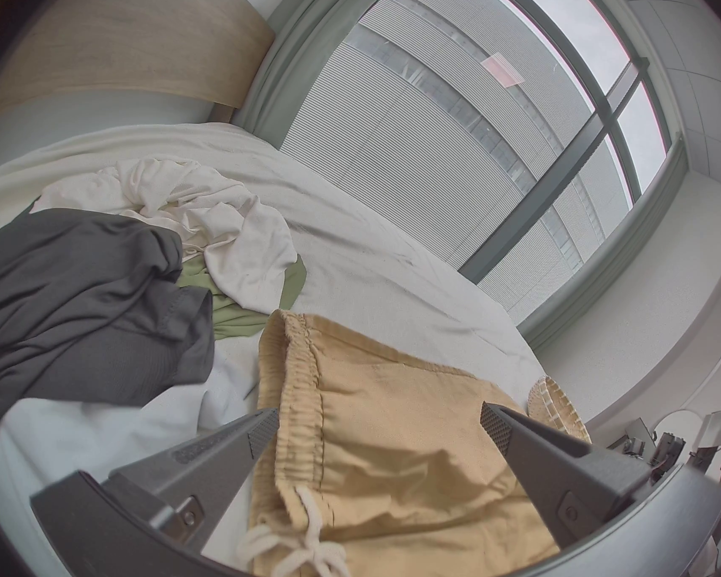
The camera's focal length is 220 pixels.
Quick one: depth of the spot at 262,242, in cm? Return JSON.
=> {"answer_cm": 25.9}
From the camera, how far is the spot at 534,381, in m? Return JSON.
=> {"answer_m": 0.615}
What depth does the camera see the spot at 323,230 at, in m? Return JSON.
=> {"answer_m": 0.462}
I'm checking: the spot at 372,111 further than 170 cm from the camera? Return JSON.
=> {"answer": false}
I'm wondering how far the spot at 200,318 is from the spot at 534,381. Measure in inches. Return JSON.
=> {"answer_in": 37.3}
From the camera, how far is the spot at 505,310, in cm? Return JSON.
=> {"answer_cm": 135.5}
